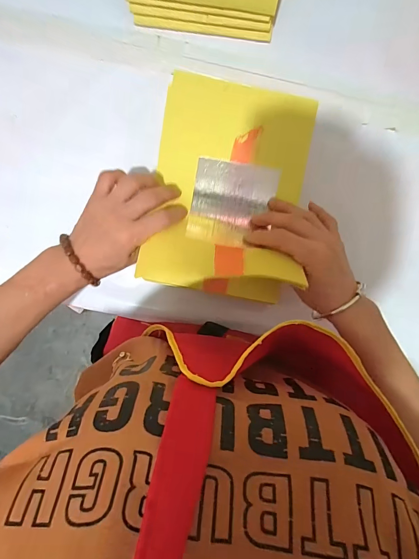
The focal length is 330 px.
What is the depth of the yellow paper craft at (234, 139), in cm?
33.1
